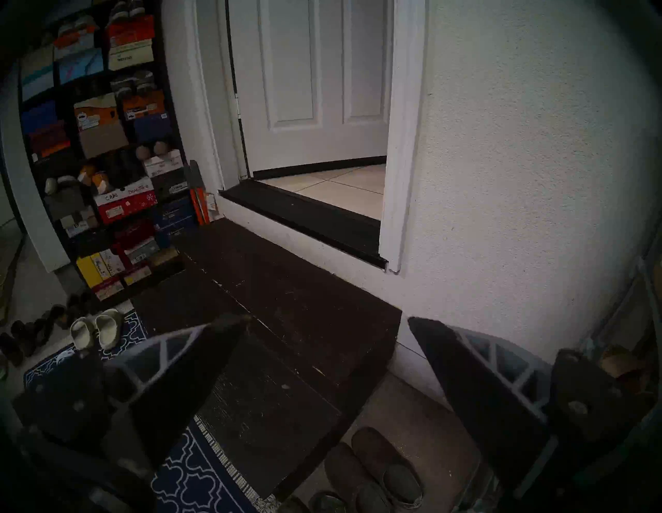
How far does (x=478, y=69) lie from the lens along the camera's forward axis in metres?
0.33

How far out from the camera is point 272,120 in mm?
1024

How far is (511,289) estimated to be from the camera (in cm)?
45.0

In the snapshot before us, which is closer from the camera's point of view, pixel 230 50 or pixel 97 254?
pixel 230 50

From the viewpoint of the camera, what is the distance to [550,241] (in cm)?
36.5

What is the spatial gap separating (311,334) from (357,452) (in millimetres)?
382

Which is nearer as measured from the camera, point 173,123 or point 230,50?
point 230,50

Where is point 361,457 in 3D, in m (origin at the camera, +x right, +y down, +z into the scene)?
(0.088, 0.562, 0.634)

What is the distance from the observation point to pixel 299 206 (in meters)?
0.89

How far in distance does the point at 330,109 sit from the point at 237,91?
0.41 m

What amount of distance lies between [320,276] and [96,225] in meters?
1.07

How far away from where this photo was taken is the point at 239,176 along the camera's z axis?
3.625ft

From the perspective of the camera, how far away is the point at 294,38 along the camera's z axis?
0.89 metres

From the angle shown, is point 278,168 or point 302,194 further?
point 278,168

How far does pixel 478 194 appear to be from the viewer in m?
0.42

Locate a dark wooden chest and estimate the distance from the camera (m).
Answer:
(286, 304), 0.705 m

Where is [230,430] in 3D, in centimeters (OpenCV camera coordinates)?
(-24.9, 44.3, 57.8)

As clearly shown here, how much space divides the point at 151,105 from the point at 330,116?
825mm
